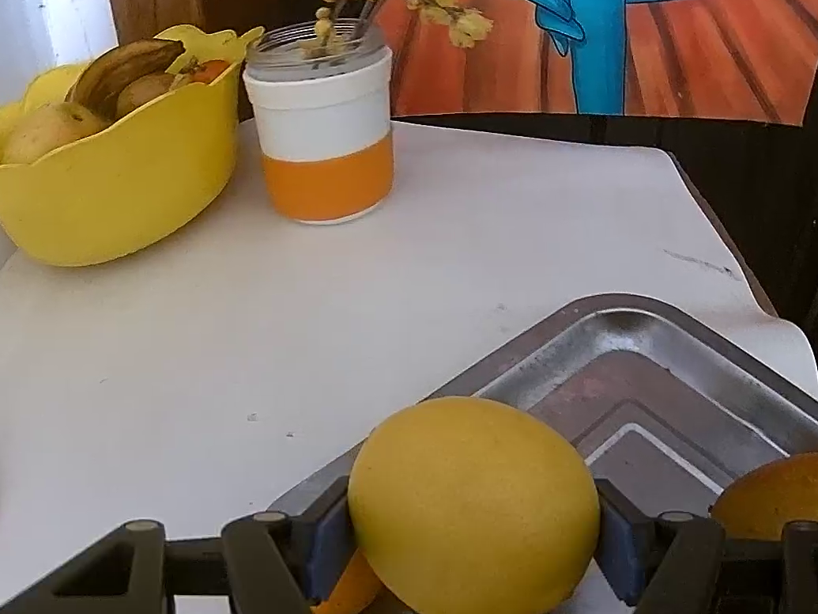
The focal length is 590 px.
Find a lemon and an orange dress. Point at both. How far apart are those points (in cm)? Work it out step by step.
Lemon: at (474, 509), depth ~ 11.5 cm
Orange dress: at (733, 51), depth ~ 62.3 cm
Offset in the image plane ~ 52.7 cm
Depth offset = 62.3 - 11.5 = 50.8 cm
Total distance = sqrt(offset in the image plane**2 + depth offset**2) = sqrt(52.7**2 + 50.8**2) = 73.2 cm
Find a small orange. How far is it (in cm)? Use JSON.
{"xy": [359, 587], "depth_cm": 15.6}
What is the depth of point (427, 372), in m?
0.250
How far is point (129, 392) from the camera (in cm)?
23.7
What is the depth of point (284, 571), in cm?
8.2
